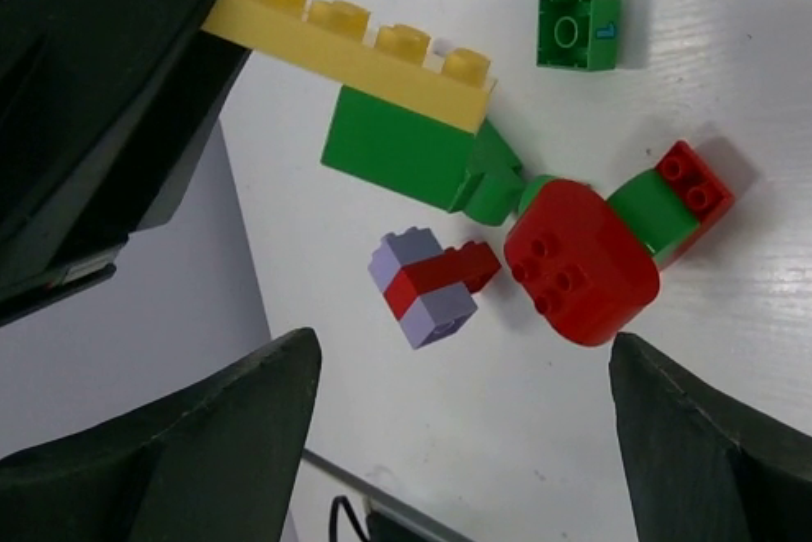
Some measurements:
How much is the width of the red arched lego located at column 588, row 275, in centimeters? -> 5.8 centimetres
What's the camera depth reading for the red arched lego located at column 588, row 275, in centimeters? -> 23.7 centimetres
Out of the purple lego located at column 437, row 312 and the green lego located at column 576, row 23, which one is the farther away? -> the purple lego
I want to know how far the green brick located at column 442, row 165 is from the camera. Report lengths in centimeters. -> 14.8 centimetres
